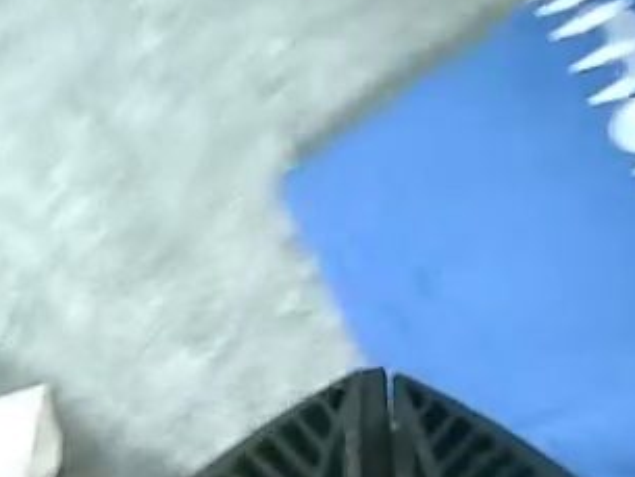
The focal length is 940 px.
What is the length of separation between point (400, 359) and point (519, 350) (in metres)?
0.03

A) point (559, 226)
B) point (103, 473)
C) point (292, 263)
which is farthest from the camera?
point (103, 473)

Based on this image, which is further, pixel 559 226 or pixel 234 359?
pixel 234 359

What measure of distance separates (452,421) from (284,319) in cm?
13.5

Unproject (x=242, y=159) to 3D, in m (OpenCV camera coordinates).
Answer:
(-0.019, -0.020, 0.246)

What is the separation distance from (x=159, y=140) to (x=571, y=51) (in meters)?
0.11

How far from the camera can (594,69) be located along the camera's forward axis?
217 mm

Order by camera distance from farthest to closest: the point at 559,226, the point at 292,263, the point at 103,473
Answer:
the point at 103,473 → the point at 292,263 → the point at 559,226

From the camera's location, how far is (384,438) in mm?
125

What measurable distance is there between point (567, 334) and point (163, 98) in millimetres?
120

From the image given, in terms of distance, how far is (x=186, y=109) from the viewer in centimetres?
24.9

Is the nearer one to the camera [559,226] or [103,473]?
[559,226]

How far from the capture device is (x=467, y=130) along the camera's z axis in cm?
22.8

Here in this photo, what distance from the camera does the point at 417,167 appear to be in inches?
9.18

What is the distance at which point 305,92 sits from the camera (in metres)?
0.24

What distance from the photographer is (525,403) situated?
0.23m

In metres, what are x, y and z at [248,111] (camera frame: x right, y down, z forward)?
(-0.017, -0.032, 0.244)

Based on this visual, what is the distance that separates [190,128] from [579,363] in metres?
0.12

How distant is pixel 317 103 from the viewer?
0.24 meters

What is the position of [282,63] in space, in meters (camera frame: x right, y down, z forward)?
(-0.009, -0.044, 0.239)

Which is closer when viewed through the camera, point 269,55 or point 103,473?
point 269,55

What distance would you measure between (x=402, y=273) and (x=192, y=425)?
7.3 centimetres

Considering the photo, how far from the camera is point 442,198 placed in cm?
23.2
